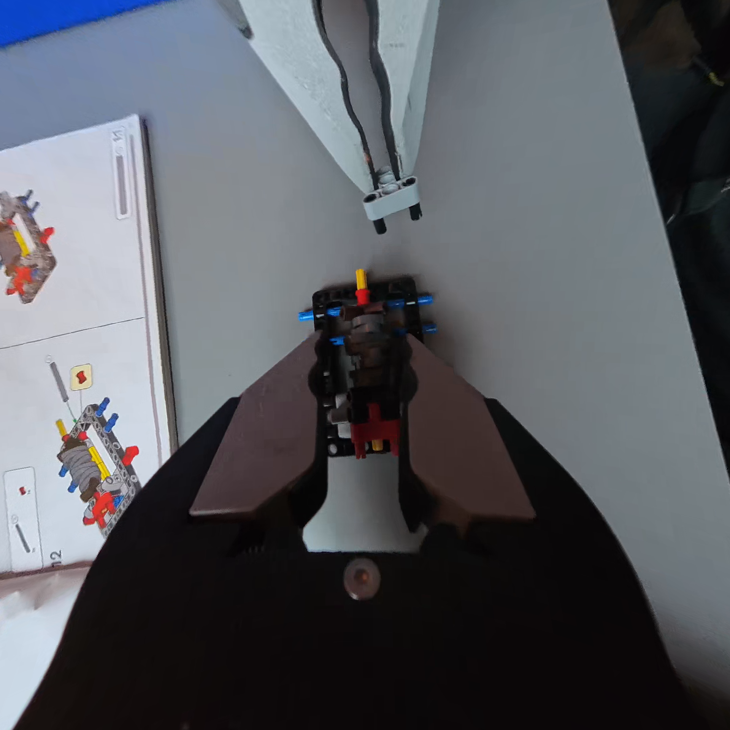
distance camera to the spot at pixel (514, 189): 6.7in
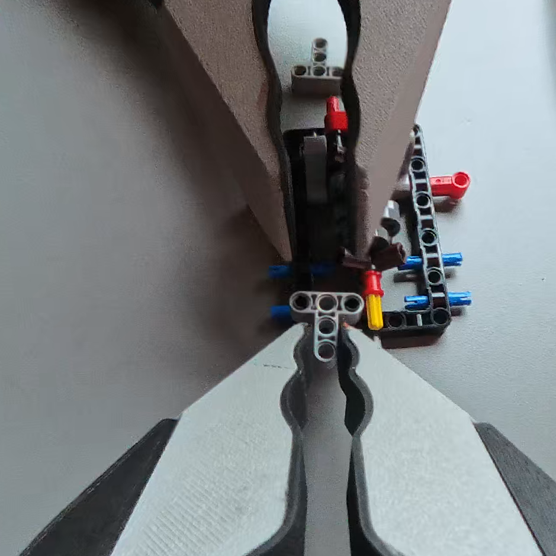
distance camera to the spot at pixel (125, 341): 7.1in
